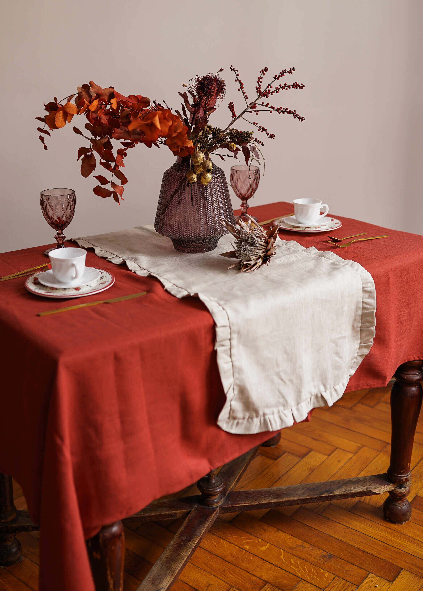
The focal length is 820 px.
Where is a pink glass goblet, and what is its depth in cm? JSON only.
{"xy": [58, 211], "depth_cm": 198.2}
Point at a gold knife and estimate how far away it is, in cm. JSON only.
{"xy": [93, 304], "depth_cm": 171.4}
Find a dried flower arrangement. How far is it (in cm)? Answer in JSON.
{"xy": [161, 125], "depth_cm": 178.5}
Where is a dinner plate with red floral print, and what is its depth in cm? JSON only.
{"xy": [70, 291], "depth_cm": 176.0}
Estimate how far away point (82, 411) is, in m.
1.54
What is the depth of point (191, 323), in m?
1.65
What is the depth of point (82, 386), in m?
1.53
